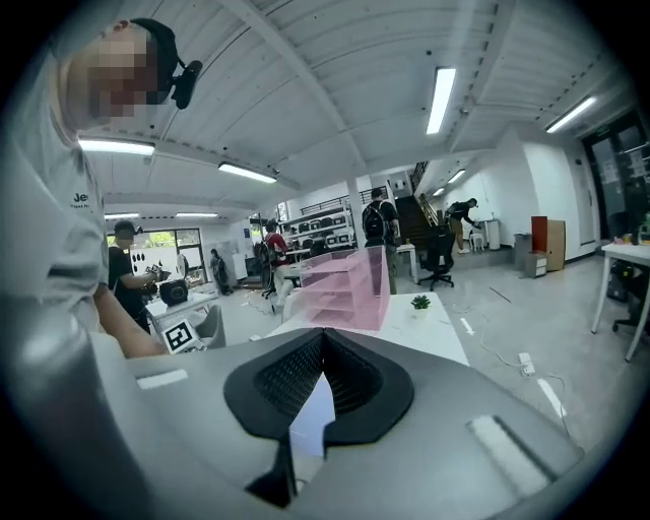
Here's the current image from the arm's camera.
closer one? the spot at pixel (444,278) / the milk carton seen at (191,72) Can't see any milk carton
